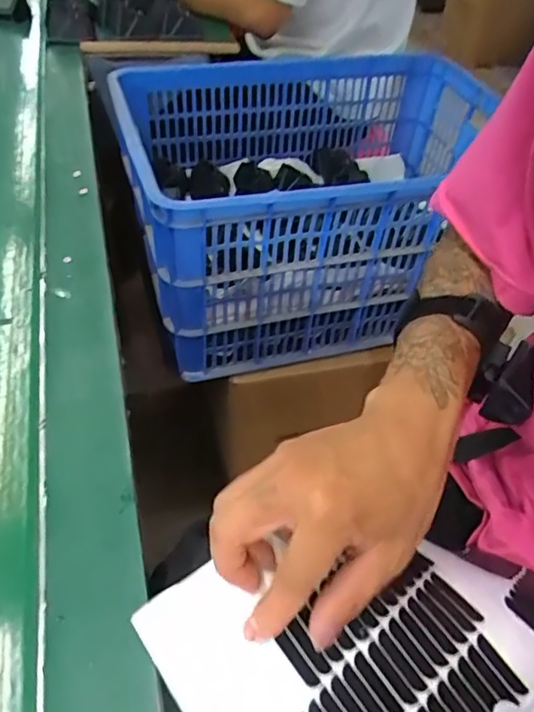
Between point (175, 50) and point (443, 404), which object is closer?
point (443, 404)

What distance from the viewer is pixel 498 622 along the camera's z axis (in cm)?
31.9

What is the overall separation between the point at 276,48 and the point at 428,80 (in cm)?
27.2

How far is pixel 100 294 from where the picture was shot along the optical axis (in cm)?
43.9

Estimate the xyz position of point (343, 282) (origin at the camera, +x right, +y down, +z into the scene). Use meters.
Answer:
(0.107, -0.102, 0.761)

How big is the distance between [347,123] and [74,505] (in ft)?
2.802

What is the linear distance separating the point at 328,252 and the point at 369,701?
1.742ft

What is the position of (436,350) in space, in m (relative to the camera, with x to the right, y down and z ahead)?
(0.105, -0.003, 0.338)

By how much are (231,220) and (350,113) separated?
0.470m

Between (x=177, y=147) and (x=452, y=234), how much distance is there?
634mm

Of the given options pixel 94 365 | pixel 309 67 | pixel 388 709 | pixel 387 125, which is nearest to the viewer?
pixel 388 709

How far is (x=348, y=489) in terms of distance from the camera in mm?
257

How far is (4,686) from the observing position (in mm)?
261

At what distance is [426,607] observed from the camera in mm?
316

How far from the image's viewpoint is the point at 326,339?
83.8 cm

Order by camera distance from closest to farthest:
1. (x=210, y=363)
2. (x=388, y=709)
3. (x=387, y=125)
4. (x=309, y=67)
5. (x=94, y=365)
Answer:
(x=388, y=709), (x=94, y=365), (x=210, y=363), (x=309, y=67), (x=387, y=125)

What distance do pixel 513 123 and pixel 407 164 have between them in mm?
741

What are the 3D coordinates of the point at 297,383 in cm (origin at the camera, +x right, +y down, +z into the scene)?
(4.6, 4.1, 82.4)

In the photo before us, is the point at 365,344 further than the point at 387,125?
No

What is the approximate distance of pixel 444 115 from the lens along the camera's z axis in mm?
922

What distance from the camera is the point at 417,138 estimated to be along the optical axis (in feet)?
3.301

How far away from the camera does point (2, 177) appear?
1.268 meters

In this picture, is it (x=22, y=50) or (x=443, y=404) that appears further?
(x=22, y=50)
